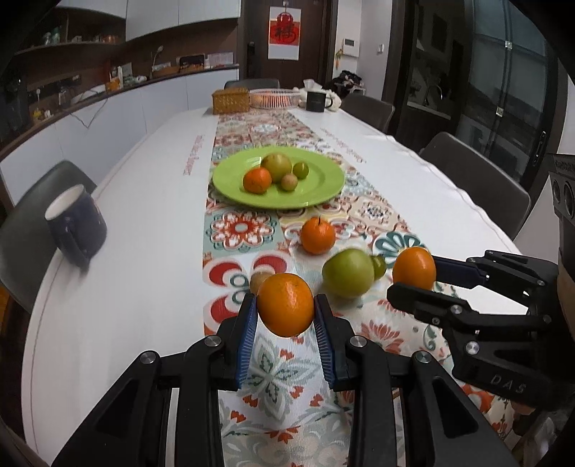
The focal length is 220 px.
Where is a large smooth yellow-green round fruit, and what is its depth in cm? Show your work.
Position in the image: (348, 274)
Opposite edges: (323, 282), (373, 266)
Size in the image = √((373 − 323)² + (282 − 266)²) = 52 px
Actual size ≈ 4.8 cm
Distance from the camera = focal length × actual size ÷ size in the image = 220 × 4.8 ÷ 52 = 20.3 cm
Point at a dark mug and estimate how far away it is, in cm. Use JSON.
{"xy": [316, 99], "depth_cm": 81.0}
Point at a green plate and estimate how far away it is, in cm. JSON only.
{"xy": [322, 184], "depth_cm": 34.6}
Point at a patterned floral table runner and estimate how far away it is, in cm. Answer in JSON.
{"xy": [284, 417], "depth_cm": 13.0}
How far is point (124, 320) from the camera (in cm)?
17.4
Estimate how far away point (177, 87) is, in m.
1.365
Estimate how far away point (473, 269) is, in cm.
11.1
